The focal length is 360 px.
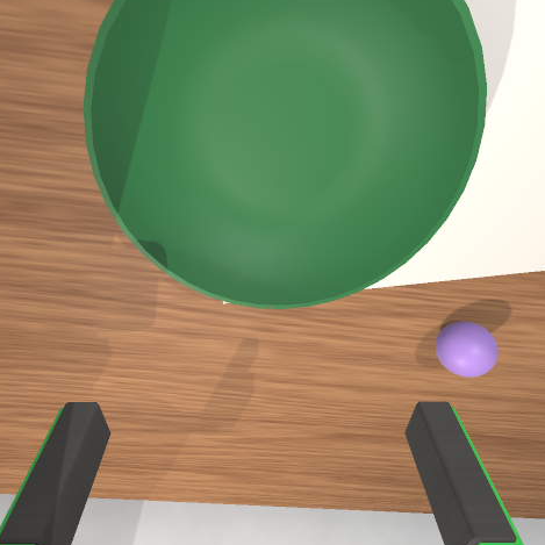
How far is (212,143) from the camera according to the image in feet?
0.609

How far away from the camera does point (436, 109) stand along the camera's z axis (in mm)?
162

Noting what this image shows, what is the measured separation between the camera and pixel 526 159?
0.201m

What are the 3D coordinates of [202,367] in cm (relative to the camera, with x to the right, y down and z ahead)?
(-6.0, 8.2, 30.5)

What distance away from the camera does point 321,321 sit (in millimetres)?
275

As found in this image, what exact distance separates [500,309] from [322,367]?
14.2 centimetres

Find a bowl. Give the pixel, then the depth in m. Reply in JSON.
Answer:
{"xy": [284, 115], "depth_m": 0.179}

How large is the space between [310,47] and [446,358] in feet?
0.715

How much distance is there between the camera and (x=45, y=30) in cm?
15.9

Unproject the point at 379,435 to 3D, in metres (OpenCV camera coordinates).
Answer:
(0.111, 0.169, 0.378)

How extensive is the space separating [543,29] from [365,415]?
0.315 m

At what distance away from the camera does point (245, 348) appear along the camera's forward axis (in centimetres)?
29.2

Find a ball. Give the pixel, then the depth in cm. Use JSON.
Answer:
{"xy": [466, 349], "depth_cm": 25.0}

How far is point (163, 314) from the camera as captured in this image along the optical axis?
26.7cm

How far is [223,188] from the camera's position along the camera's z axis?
20.1 cm

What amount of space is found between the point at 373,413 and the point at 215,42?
0.332m
